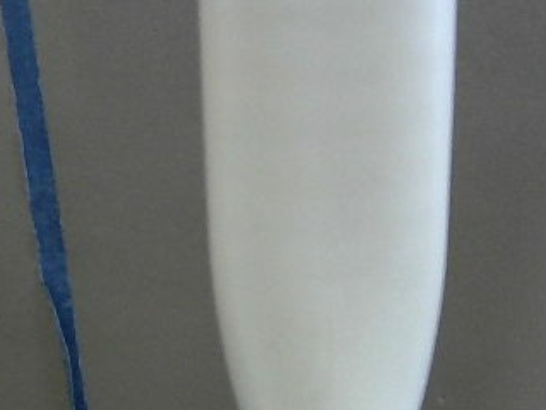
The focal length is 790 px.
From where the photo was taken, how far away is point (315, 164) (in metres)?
0.13

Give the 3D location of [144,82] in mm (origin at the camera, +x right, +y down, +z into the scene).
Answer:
(-42, -40, 257)

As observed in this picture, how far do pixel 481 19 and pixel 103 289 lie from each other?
150 mm

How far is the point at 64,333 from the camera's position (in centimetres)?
27.0

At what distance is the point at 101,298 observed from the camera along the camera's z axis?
26.7 cm

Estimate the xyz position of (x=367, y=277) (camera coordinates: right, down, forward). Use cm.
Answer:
(1.5, 1.2, 12.7)

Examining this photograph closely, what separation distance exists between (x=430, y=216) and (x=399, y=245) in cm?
1.0

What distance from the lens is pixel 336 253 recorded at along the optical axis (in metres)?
0.13

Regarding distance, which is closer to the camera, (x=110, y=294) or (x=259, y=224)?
(x=259, y=224)

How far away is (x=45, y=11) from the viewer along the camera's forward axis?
10.14 inches

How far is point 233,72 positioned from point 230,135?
0.01 m

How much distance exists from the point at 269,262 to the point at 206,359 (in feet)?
0.48

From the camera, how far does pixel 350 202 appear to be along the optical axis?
5.01 inches

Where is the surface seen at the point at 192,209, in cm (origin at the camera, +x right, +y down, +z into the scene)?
(-2.7, 0.1, 26.1)

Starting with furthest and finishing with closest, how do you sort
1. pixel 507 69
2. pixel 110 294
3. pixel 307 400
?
pixel 110 294, pixel 507 69, pixel 307 400

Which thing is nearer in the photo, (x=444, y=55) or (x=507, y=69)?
(x=444, y=55)

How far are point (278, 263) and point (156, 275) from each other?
5.64 inches

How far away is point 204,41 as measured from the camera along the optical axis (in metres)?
0.14

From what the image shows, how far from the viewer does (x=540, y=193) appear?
25.0 centimetres

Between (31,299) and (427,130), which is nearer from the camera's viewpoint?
(427,130)

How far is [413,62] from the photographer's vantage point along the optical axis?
13.3 centimetres

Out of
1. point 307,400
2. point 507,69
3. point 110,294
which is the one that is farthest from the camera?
point 110,294
